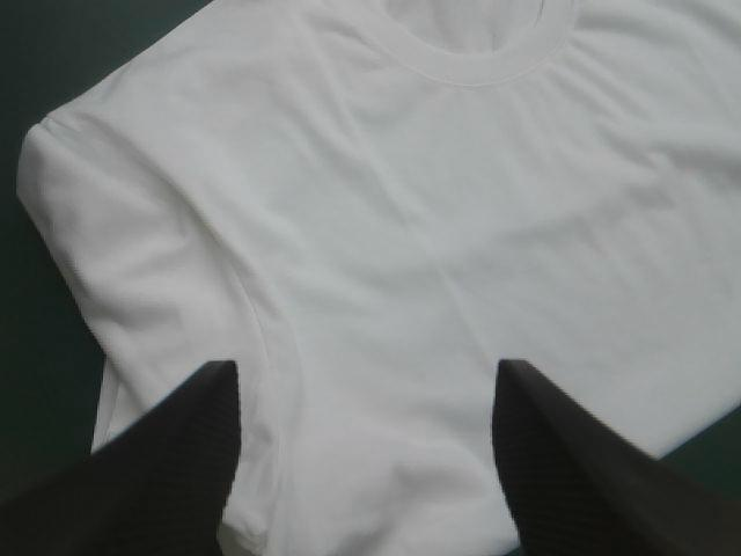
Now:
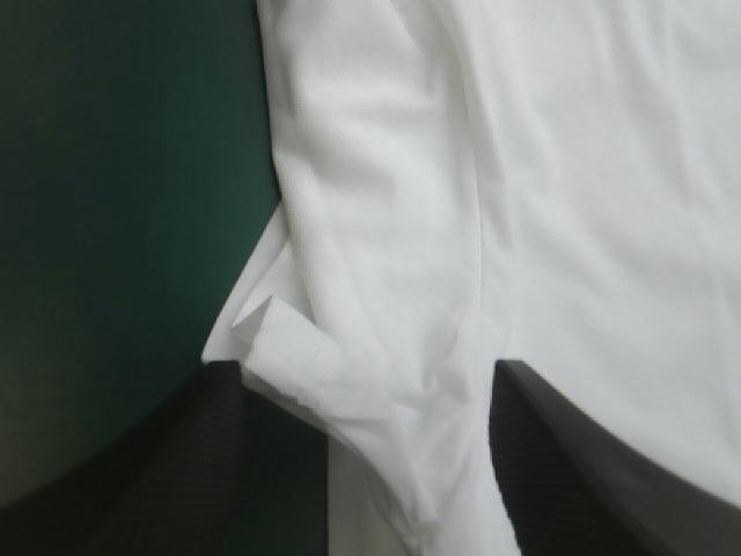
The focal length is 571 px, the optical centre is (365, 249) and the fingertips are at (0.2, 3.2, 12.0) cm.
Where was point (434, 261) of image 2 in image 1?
[228, 350]
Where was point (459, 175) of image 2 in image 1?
[226, 282]
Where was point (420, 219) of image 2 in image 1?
[208, 325]
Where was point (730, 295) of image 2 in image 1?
[456, 277]
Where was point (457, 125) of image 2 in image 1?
[212, 247]
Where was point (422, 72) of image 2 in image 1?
[172, 222]
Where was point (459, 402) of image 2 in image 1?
[268, 443]
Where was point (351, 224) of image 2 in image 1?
[158, 351]
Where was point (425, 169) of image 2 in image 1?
[200, 289]
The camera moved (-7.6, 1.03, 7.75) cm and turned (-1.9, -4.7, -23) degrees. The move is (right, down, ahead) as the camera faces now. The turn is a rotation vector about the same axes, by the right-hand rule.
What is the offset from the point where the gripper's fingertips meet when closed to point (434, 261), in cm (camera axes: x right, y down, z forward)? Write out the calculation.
Match in image 1: (228, 350)
Lens distortion: small
Without the rotation = (228, 350) rotated by (1.9, 4.7, 23) degrees = (252, 278)
Parallax in x = 252 − 434 = -182 px
Pixels from centre = 252 − 365 = -113 px
Depth = (focal length × move right − pixels from centre × move ahead) ÷ parallax = (571 × (-7.6) − (-113) × 7.75) ÷ (-182) = (-4339.6 − (-875.75)) ÷ (-182) = -3463.85 ÷ (-182) = 19.0 cm
Right of the camera = (x − centre x) × depth ÷ focal length = (434 − 365) × 19.0 ÷ 571 = 2.3 cm
Down from the camera = (y − centre y) × depth ÷ focal length = (261 − 249) × 19.0 ÷ 571 = 0.4 cm
From the fingertips = (right, down, depth) − fingertips = (2.3, 0.4, 19.0) − (0.2, 3.2, 12.0) = (2.1, -2.8, 7.0) cm
Is that point where the fingertips would close? no
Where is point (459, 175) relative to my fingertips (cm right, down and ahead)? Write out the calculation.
Match in image 1: (226, 282)
Lens distortion: small
Without the rotation = (226, 282) rotated by (1.9, 4.7, 23) degrees = (275, 216)
Parallax in x = 275 − 459 = -184 px
Pixels from centre = 275 − 365 = -90 px
Depth = (focal length × move right − pixels from centre × move ahead) ÷ parallax = (571 × (-7.6) − (-90) × 7.75) ÷ (-184) = (-4339.6 − (-697.5)) ÷ (-184) = -3642.1 ÷ (-184) = 19.8 cm
Right of the camera = (x − centre x) × depth ÷ focal length = (459 − 365) × 19.8 ÷ 571 = 3.3 cm
Down from the camera = (y − centre y) × depth ÷ focal length = (175 − 249) × 19.8 ÷ 571 = -2.6 cm
From the fingertips = (right, down, depth) − fingertips = (3.3, -2.6, 19.8) − (0.2, 3.2, 12.0) = (3.1, -5.8, 7.8) cm
Is that point where the fingertips would close? no
